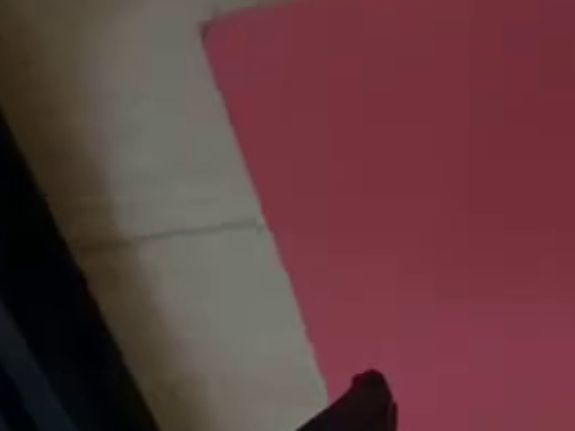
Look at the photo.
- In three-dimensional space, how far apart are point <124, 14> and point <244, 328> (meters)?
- 0.061m.
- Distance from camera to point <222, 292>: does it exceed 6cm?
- Yes.
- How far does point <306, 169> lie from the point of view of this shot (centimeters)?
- 13.0cm.
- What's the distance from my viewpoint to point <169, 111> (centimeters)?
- 13.2cm.
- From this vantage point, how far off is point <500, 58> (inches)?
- 4.5in.
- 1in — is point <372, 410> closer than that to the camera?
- No.
